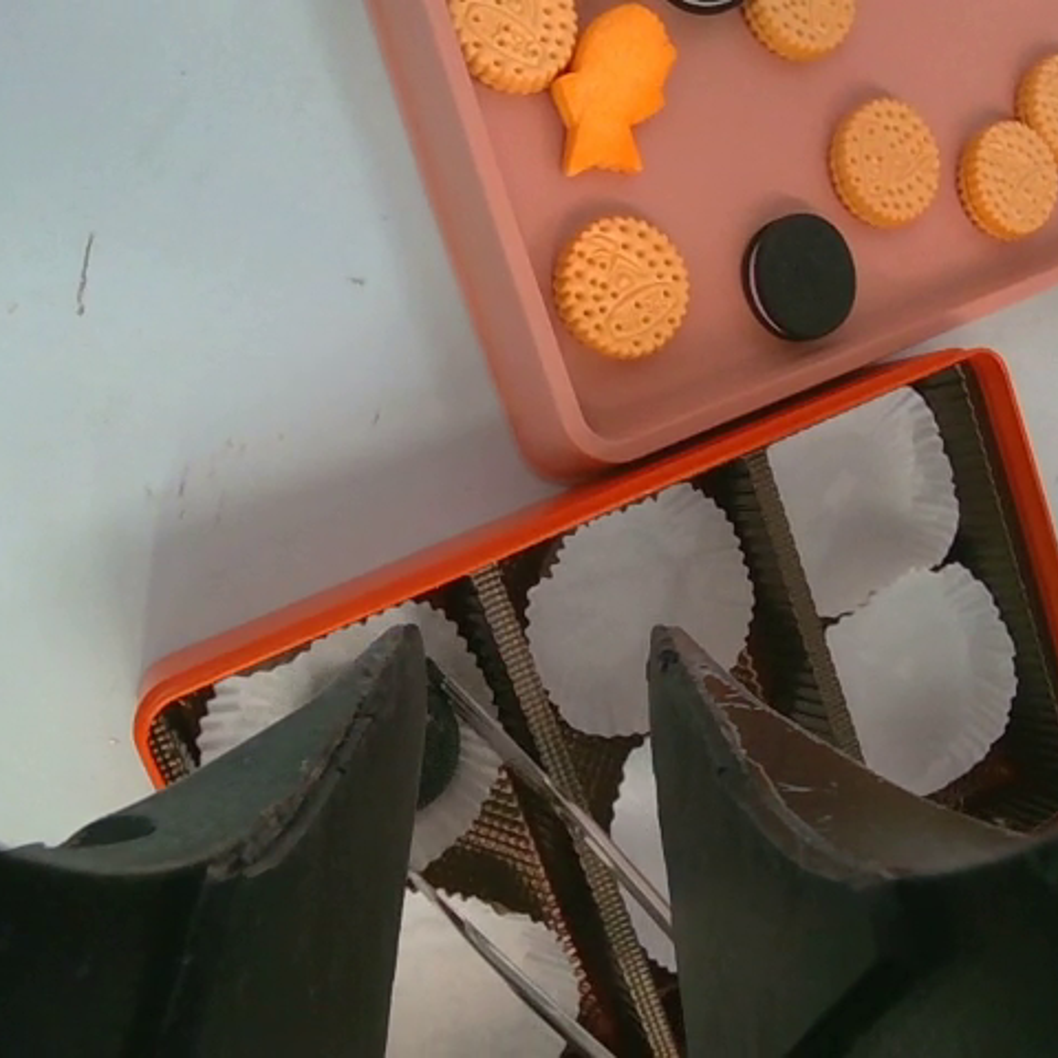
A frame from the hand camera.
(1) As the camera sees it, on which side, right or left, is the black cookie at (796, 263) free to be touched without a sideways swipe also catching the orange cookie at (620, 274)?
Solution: right
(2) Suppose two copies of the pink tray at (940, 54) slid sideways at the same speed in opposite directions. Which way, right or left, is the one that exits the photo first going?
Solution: right
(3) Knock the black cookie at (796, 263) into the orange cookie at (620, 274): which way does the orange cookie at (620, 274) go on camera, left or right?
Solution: left
